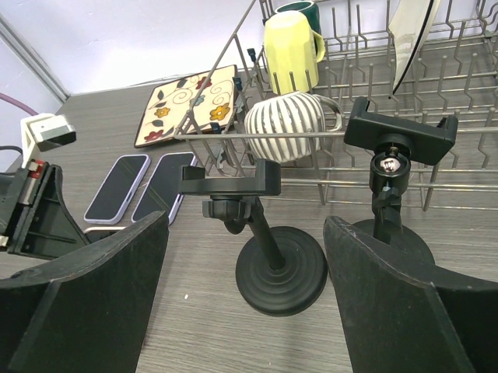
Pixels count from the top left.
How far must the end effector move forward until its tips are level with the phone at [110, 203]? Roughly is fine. Roughly 23 cm
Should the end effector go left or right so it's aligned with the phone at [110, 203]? Left
